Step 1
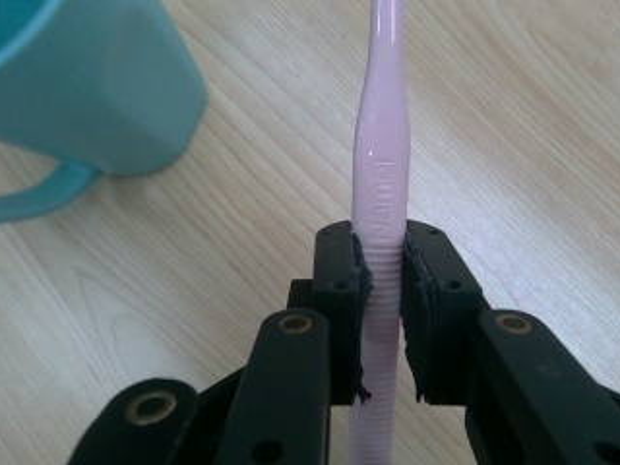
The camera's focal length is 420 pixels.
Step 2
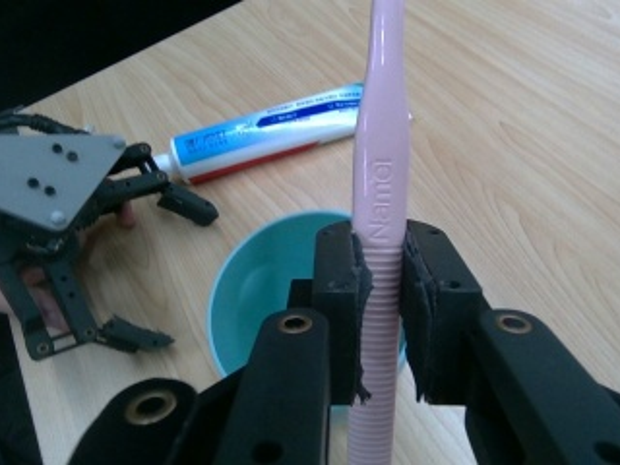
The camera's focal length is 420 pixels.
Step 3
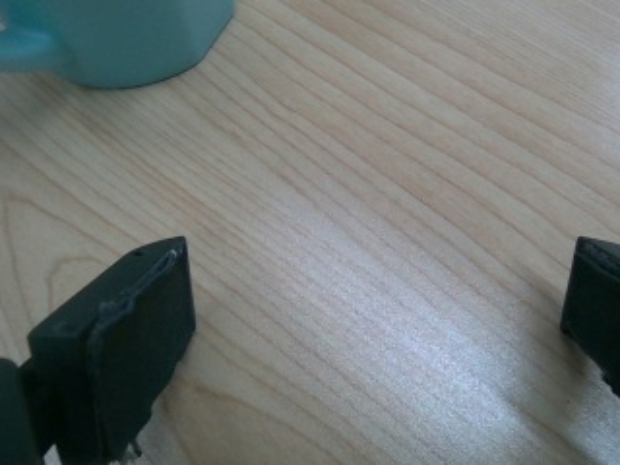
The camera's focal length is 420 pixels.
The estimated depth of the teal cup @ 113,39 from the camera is one hundred twenty-six millimetres.
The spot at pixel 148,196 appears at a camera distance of one hundred twenty-one millimetres.
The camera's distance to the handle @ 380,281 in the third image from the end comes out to ninety-seven millimetres.
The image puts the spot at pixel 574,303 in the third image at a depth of seventy-nine millimetres.
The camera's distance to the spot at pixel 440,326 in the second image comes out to seventy-five millimetres.
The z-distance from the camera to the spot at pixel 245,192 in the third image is one hundred nineteen millimetres.
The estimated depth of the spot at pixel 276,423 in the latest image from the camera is ninety-one millimetres.
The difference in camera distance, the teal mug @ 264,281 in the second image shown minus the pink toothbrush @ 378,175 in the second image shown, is one hundred fourteen millimetres.
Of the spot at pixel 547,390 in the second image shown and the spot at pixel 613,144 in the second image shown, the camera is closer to the spot at pixel 547,390 in the second image shown.
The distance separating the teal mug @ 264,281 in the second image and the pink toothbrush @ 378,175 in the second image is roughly one hundred twenty-six millimetres.
